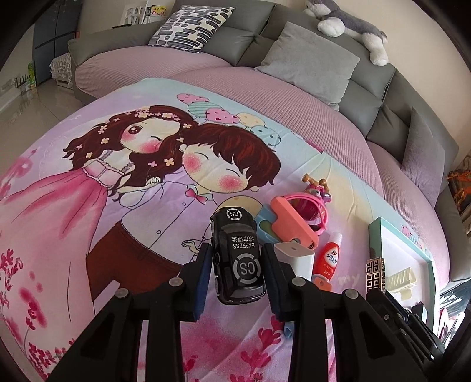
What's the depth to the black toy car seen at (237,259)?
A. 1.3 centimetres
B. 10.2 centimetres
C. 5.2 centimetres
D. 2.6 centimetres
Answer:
B
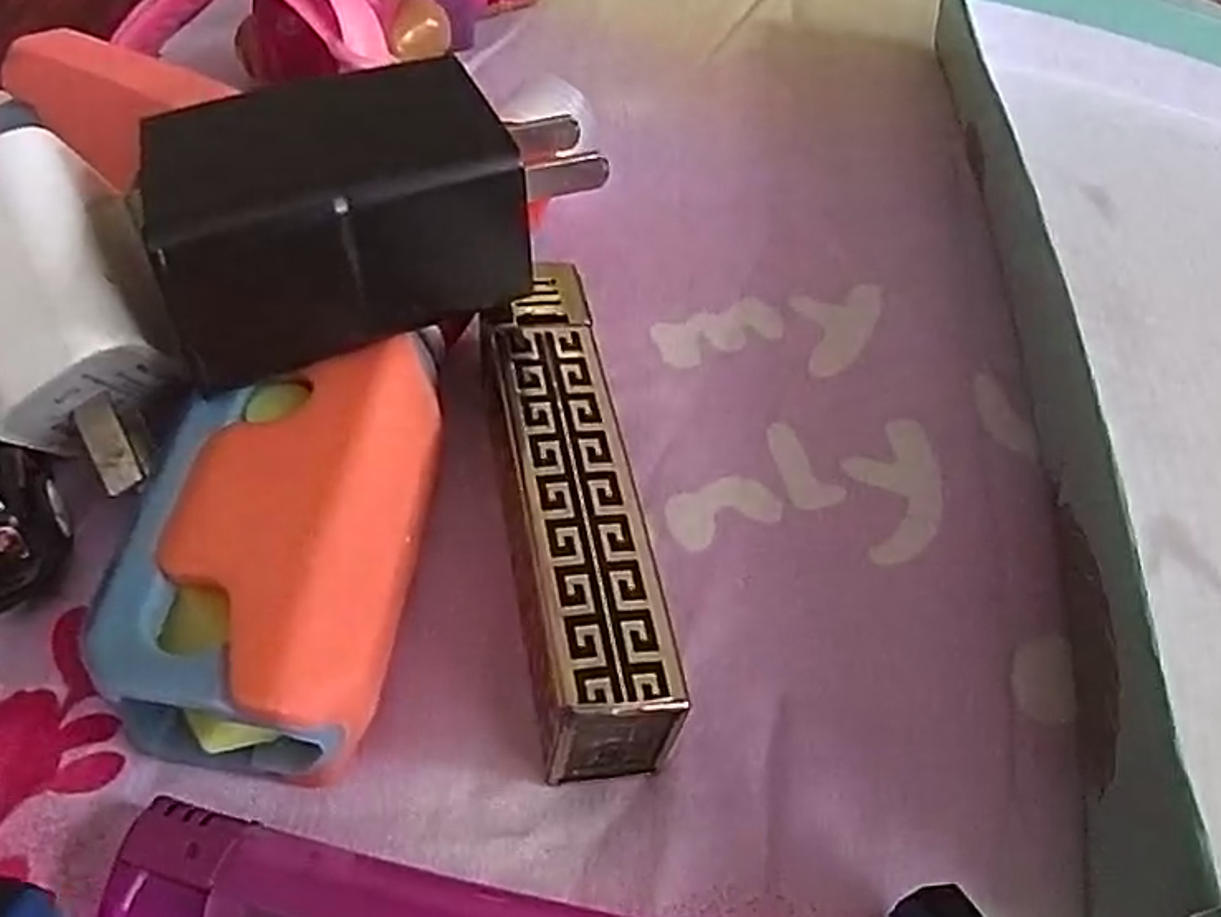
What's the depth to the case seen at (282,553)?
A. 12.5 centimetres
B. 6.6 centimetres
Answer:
A
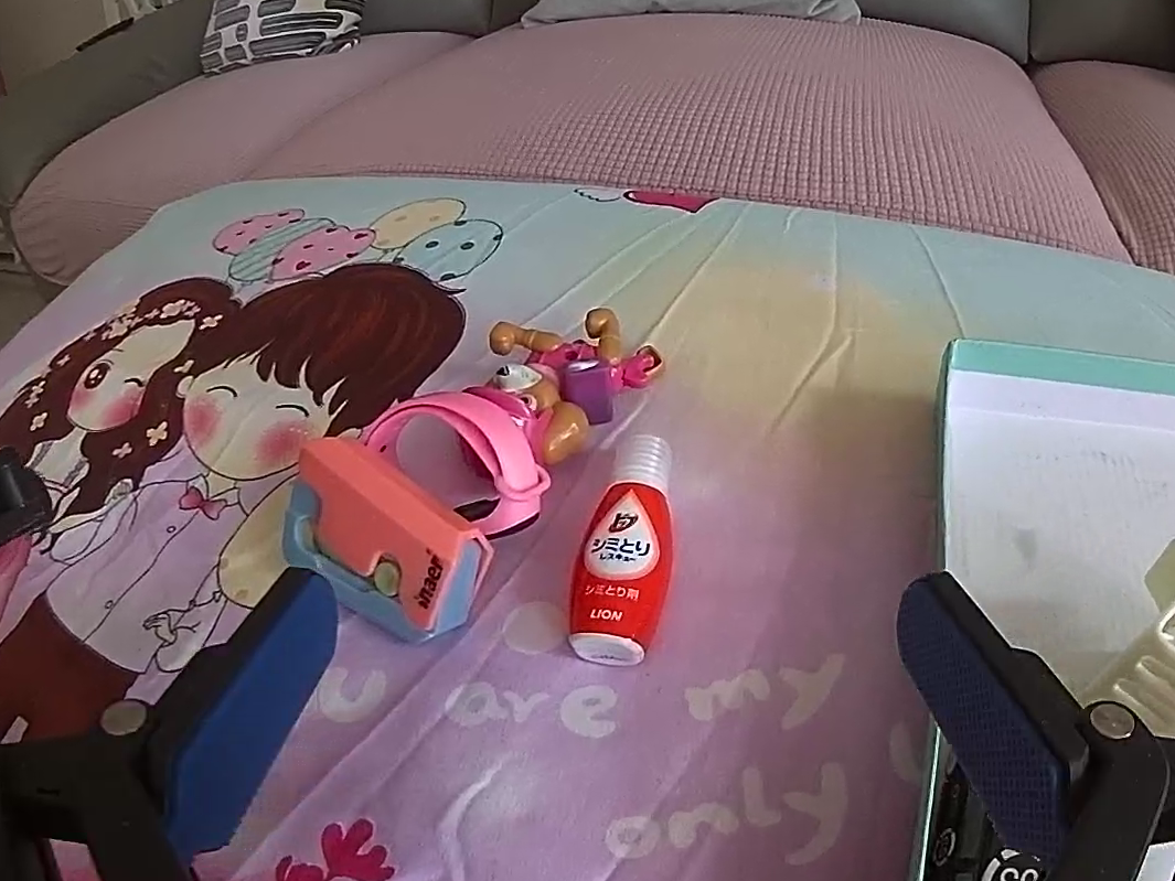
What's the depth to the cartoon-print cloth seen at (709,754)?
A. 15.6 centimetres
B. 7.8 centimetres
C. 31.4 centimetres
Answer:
A
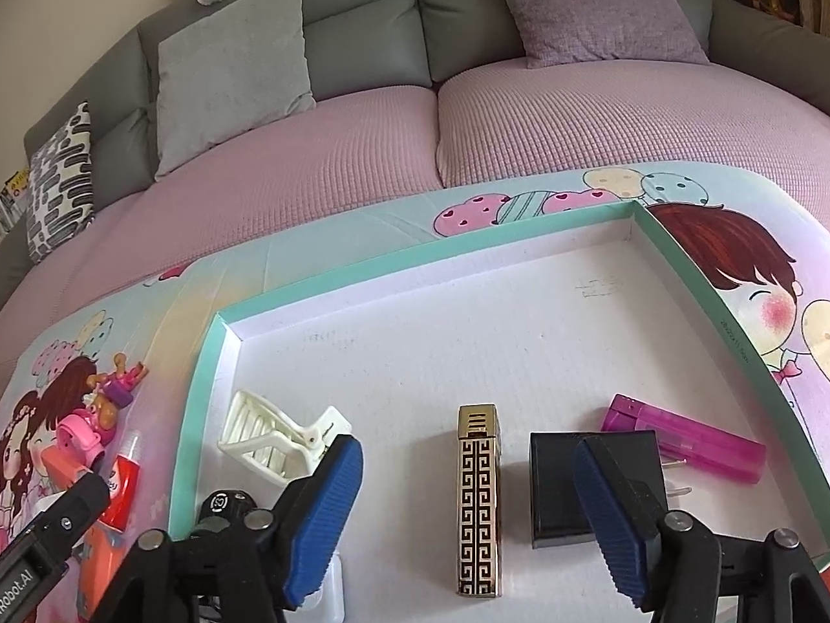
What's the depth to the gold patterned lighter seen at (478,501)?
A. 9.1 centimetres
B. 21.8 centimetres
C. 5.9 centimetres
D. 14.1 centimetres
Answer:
D
